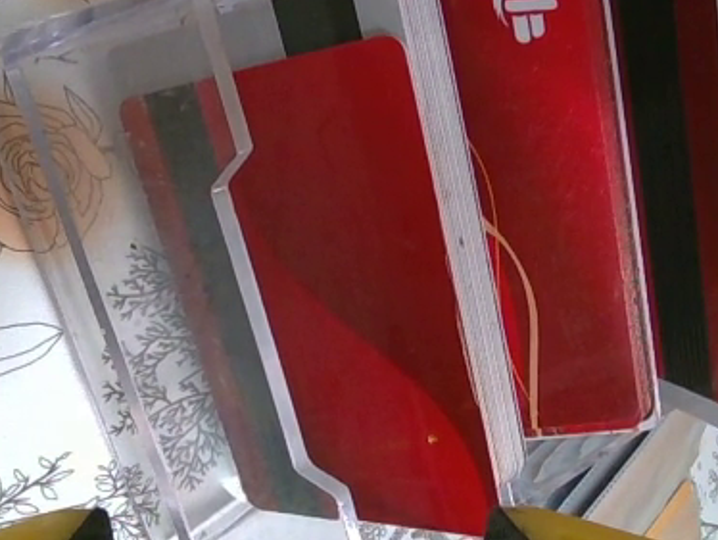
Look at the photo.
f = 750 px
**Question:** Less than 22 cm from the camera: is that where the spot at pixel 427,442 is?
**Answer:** yes

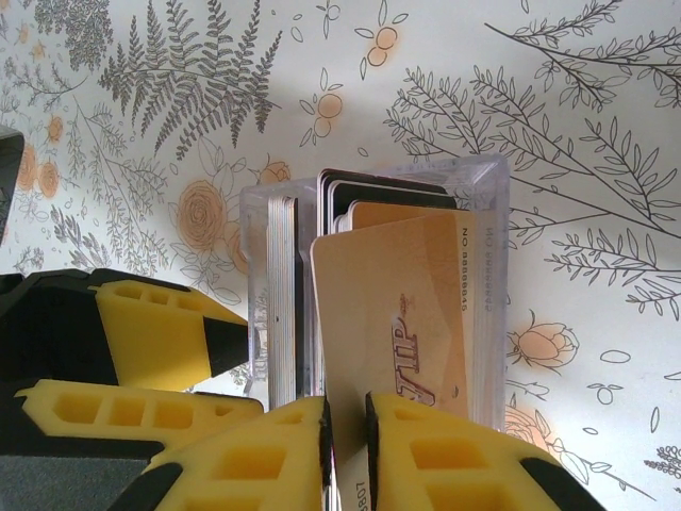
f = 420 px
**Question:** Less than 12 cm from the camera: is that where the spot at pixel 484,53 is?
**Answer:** no

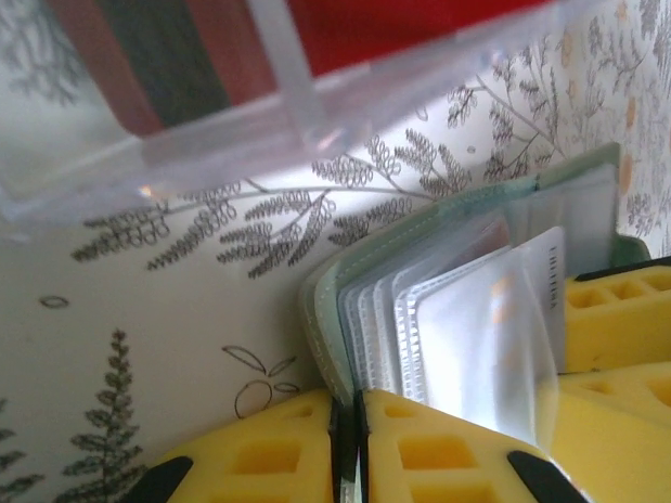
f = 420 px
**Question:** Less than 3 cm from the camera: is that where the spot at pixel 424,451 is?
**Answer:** no

